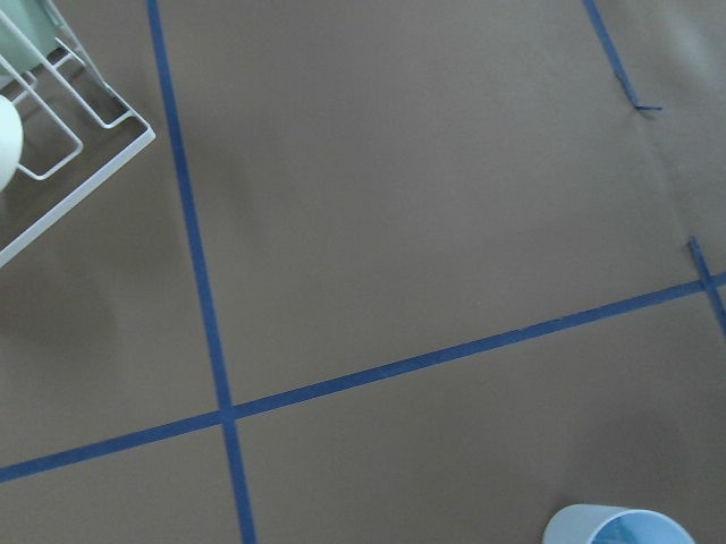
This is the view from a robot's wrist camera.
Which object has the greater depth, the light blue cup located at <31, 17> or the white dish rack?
the white dish rack
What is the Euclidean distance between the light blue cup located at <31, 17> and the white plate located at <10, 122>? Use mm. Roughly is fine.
roughly 74 mm
